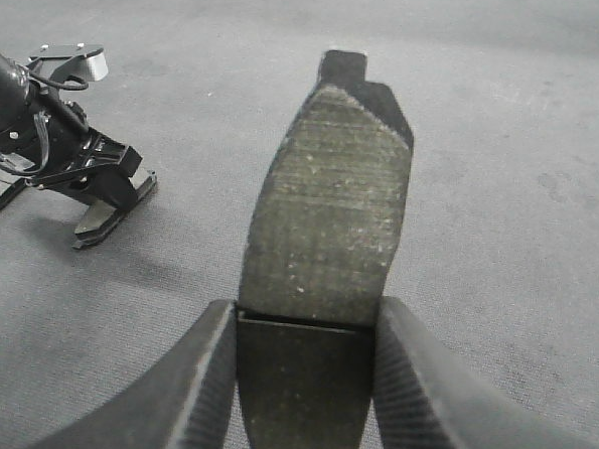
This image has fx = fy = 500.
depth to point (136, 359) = 39.1 centimeters
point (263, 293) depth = 12.1 centimeters
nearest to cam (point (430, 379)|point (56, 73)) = point (430, 379)
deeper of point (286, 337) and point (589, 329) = point (589, 329)
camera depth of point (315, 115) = 11.1 centimeters
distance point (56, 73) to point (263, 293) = 36.9 centimeters
